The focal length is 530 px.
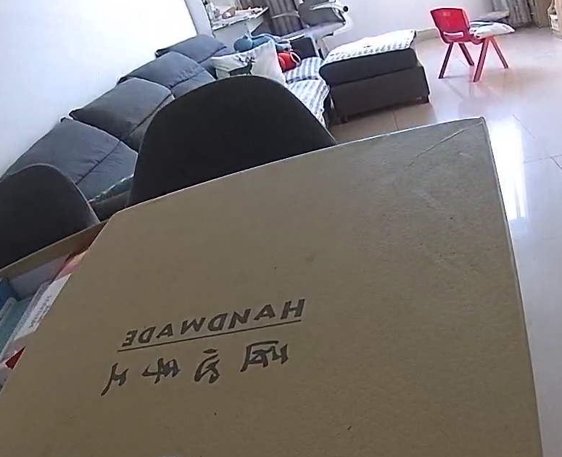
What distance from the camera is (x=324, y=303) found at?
0.178m

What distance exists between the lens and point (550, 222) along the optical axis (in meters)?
1.678

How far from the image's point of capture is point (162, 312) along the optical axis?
0.211m

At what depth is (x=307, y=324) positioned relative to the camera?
0.172 meters

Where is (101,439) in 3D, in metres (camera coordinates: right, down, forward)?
(-0.063, 0.067, 0.166)

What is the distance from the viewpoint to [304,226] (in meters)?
0.221

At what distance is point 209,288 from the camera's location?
0.211m

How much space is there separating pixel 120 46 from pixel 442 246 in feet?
8.970

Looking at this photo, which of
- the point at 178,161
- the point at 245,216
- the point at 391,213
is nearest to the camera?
the point at 391,213

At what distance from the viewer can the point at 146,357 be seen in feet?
0.627

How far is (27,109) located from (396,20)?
3332mm

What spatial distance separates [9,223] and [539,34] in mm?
4044

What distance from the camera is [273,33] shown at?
4.316 metres

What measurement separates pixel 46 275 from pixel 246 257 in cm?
37.3

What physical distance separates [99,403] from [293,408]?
7.9 cm

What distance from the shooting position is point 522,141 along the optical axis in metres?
2.291

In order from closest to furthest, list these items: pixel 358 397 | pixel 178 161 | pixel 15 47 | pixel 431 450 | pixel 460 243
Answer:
pixel 431 450 < pixel 358 397 < pixel 460 243 < pixel 178 161 < pixel 15 47

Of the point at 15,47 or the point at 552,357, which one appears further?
the point at 15,47

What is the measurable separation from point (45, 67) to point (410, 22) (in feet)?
10.542

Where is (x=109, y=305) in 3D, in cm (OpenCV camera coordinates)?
(-7.7, 3.1, 23.1)

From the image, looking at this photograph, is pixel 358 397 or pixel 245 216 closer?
pixel 358 397

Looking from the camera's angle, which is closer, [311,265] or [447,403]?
[447,403]

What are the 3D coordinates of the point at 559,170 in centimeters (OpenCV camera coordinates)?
(108.7, -27.3, 196.5)
